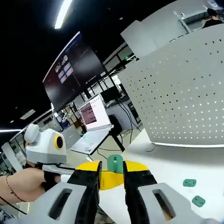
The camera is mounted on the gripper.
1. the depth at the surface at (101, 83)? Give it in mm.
5374 mm
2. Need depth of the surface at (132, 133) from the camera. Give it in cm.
241.1 cm
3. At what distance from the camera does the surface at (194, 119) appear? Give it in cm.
23.3 cm
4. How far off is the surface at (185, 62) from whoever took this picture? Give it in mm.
180 mm
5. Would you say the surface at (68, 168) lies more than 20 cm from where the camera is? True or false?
False
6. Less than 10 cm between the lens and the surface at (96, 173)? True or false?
True
